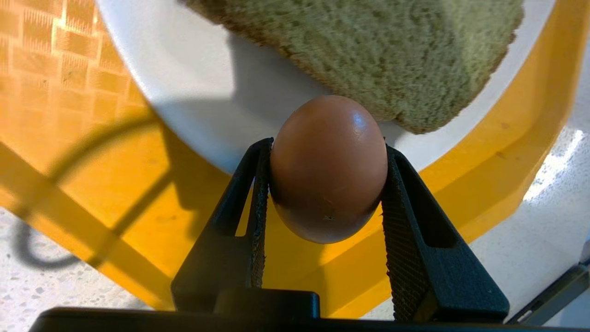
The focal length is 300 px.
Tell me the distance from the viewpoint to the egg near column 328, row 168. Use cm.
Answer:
9.3 centimeters
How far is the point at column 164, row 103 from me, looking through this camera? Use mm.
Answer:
113 millimeters
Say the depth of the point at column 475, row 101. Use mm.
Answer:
166 millimeters
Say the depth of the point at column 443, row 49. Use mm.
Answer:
132 millimeters
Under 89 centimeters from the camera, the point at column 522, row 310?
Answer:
Yes
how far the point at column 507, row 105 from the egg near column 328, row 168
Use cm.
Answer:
17.9 centimeters
